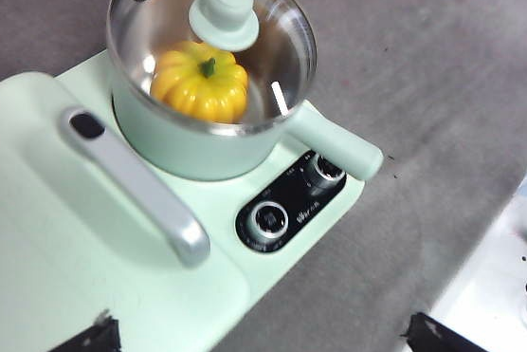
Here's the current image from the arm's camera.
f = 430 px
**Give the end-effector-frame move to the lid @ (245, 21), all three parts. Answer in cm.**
left 1.4, up 9.8, forward 22.1

